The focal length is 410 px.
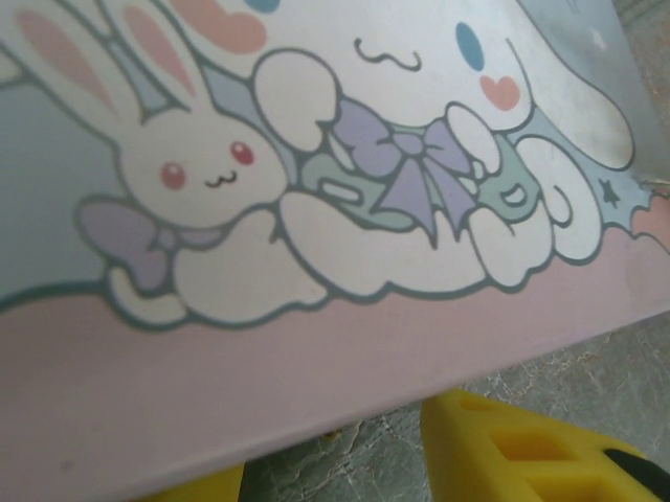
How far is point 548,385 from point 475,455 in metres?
0.12

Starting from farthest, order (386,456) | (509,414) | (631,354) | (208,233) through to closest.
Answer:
1. (631,354)
2. (386,456)
3. (509,414)
4. (208,233)

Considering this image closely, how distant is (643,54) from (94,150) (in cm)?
45.3

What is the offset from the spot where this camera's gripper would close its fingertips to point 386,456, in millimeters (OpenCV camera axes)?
(15, 25, 26)

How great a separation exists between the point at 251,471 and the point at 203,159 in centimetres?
8.1

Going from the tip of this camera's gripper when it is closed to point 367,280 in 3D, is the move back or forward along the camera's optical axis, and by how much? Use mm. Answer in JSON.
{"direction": "back", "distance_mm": 38}

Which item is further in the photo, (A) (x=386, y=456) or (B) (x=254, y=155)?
(A) (x=386, y=456)

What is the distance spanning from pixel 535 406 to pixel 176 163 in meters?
0.16

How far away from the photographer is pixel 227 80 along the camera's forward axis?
53mm

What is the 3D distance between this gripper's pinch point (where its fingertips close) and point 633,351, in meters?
0.19

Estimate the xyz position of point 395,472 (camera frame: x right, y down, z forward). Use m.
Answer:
(0.019, 0.064, 0.119)

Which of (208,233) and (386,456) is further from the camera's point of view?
(386,456)

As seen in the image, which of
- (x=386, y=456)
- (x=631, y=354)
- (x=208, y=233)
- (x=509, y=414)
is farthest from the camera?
(x=631, y=354)

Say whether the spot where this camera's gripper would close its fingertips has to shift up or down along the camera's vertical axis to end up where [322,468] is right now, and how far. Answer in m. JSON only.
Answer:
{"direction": "down", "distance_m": 0.023}

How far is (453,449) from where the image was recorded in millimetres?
73

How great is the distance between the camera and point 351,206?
0.195 feet

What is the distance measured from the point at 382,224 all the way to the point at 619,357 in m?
0.20

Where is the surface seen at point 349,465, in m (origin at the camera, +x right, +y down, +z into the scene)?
(0.005, 0.059, 0.113)

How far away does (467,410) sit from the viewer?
0.08 meters

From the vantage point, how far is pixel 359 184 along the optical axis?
0.06 metres

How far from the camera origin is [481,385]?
0.15 m

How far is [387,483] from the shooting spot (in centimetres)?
11.7

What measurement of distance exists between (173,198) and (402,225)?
0.107 feet

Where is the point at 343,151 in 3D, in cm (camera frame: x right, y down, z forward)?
(0.2, -1.5, 6.1)

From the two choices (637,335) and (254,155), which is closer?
(254,155)

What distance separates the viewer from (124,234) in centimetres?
4.5

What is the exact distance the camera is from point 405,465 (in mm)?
122
